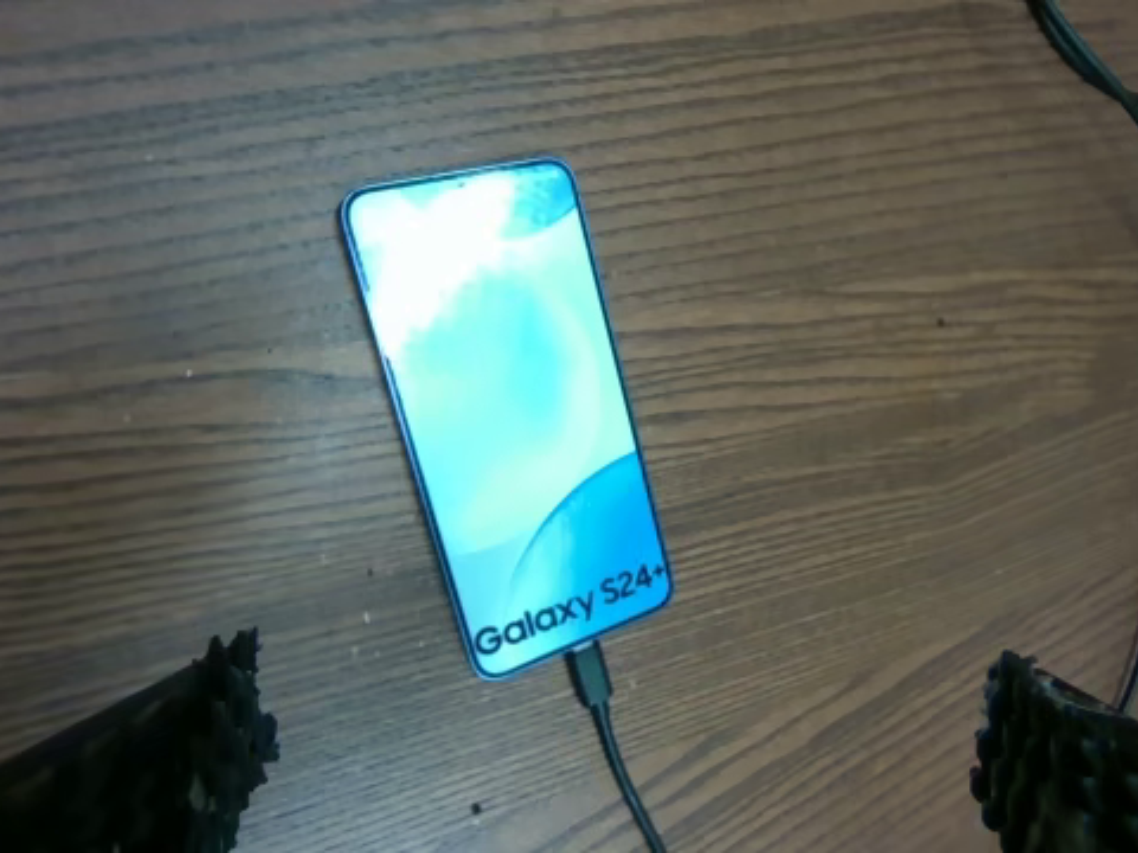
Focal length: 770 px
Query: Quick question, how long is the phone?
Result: about 15.7 cm
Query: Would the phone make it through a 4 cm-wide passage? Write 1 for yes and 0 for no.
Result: 0
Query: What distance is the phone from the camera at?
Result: about 24.0 cm
